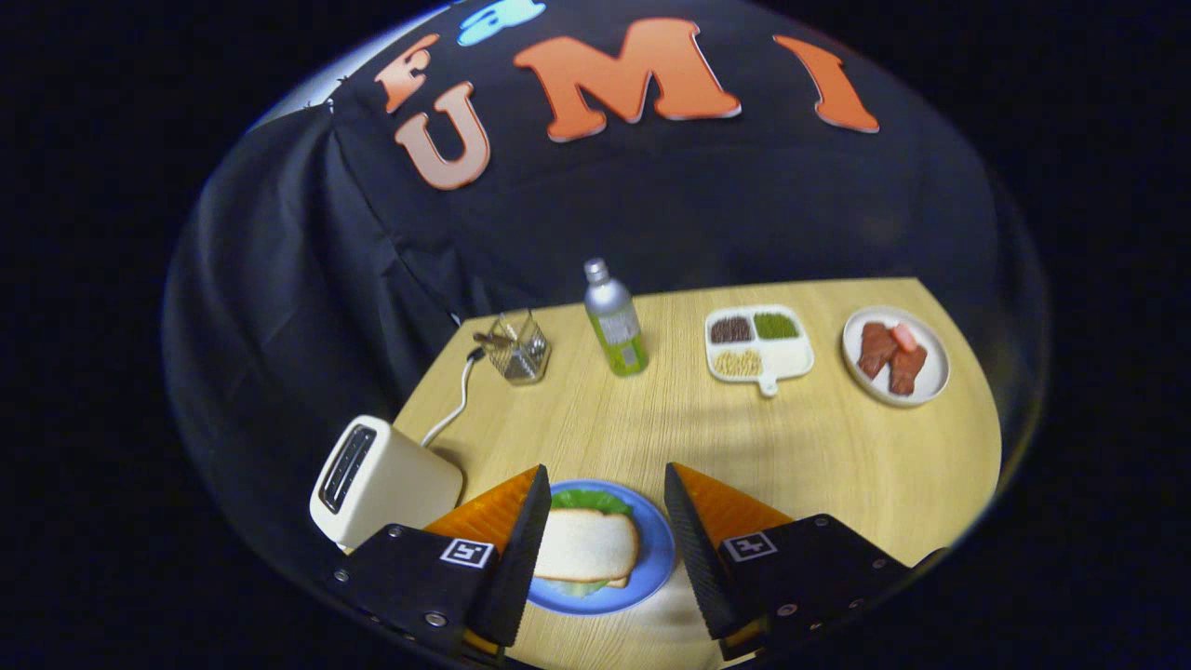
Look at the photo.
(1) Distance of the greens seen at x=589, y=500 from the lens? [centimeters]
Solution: approximately 30.6 centimeters
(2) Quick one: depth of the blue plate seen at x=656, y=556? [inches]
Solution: approximately 9.2 inches
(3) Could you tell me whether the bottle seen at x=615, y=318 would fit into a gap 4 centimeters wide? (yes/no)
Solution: no
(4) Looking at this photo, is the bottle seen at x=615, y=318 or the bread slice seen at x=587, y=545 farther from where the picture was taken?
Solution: the bottle
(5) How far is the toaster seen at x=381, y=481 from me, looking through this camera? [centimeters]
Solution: approximately 24.3 centimeters
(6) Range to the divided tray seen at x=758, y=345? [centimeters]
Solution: approximately 42.2 centimeters
